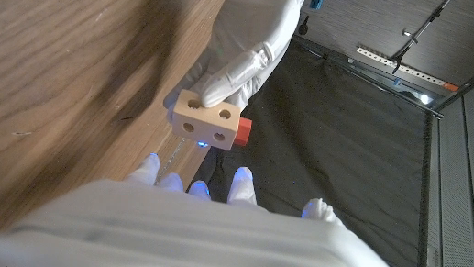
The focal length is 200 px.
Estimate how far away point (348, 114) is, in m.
0.890
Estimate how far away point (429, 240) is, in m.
0.706
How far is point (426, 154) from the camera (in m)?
0.849
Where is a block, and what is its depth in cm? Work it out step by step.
Location: (203, 124)
Endpoints: (173, 109), (237, 130)
Apparent span = √((237 - 173)² + (130 - 109)²) = 67 px
Physical span ≈ 6.3 cm
Distance = focal length · physical span / apparent span = 200 · 6.3 / 67 = 18.8 cm
